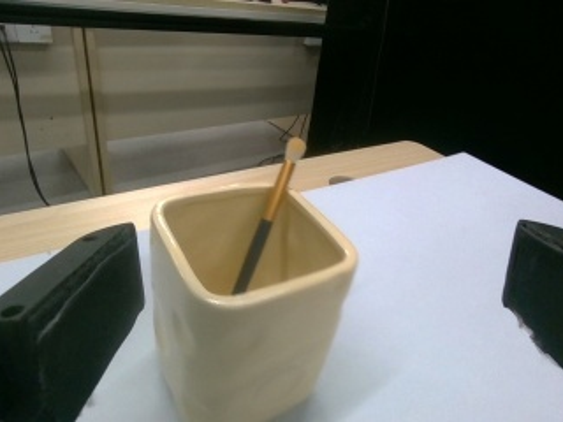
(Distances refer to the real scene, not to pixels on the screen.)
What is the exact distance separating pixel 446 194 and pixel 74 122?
4.106ft

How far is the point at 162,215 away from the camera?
18.1 cm

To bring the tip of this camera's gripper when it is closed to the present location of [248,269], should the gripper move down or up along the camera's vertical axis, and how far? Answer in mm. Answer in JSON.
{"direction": "down", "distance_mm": 26}

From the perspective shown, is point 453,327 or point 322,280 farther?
point 453,327

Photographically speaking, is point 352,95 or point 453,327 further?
point 352,95

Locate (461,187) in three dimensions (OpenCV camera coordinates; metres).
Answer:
(0.245, -0.032, 0.514)

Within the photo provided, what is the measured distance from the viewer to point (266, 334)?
0.523 feet

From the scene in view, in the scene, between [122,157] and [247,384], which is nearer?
[247,384]

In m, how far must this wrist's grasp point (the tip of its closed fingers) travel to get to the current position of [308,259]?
0.100

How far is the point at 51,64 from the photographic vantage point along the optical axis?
45.91 inches

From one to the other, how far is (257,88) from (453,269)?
1489 millimetres

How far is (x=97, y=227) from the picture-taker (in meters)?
0.361

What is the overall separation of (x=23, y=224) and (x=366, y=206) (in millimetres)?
348

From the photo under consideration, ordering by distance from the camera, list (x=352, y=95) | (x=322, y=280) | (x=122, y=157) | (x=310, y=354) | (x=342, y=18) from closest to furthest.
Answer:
1. (x=322, y=280)
2. (x=310, y=354)
3. (x=342, y=18)
4. (x=352, y=95)
5. (x=122, y=157)

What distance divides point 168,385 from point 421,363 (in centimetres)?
17.1

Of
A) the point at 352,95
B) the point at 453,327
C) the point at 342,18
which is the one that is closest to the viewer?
the point at 453,327

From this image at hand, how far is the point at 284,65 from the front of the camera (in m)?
1.719

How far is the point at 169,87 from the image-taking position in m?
1.446

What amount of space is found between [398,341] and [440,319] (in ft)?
0.164

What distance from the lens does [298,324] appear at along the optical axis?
0.553 ft

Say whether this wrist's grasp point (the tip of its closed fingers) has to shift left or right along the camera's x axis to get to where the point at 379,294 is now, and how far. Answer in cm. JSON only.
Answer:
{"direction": "right", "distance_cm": 7.1}

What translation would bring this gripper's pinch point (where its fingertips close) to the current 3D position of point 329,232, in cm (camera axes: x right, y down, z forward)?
(1.3, 0.4, 7.7)

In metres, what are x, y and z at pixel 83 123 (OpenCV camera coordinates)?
(-0.681, -0.300, 1.316)

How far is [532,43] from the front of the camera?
1014mm

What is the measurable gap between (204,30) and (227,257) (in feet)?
3.096

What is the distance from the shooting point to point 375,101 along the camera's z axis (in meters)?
1.488

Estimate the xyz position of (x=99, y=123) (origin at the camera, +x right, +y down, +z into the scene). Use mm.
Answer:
(-646, -309, 1357)
